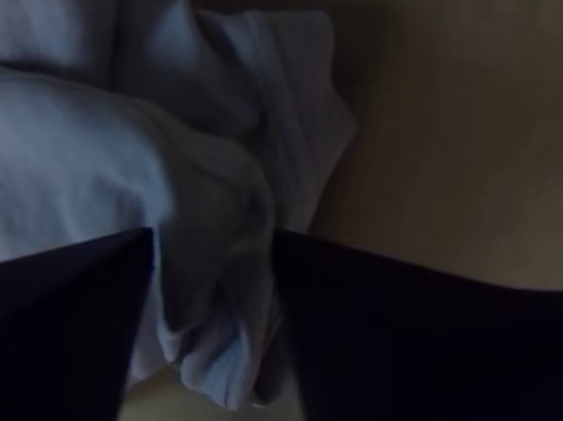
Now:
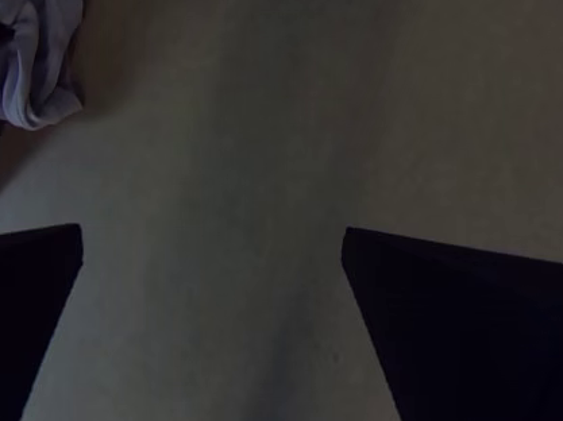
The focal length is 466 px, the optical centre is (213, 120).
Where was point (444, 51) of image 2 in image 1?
[501, 54]
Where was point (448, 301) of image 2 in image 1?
on the gripper
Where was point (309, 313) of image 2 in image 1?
out of view
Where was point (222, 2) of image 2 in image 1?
out of view
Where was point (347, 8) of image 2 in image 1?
out of view
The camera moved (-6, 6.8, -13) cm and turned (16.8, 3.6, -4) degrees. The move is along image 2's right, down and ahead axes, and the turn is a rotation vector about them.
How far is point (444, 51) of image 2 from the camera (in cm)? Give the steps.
Same point in image 1: (501, 54)
Lens distortion: too large to triangulate
Depth ≈ 26.7 cm
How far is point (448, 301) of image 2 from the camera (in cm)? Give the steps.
Same point in image 1: it moves with the camera, so can't triangulate
Depth ≈ 6.4 cm
